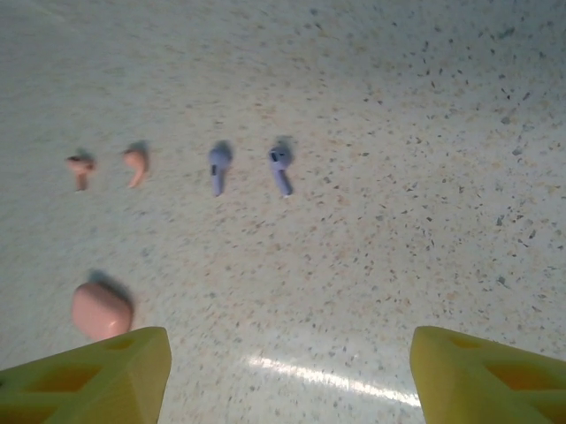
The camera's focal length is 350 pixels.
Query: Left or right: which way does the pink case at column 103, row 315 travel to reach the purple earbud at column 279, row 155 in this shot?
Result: right
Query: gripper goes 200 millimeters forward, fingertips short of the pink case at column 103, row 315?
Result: no
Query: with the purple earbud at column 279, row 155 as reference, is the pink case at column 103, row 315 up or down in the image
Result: down
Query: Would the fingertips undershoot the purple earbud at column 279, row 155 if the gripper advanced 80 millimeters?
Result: yes
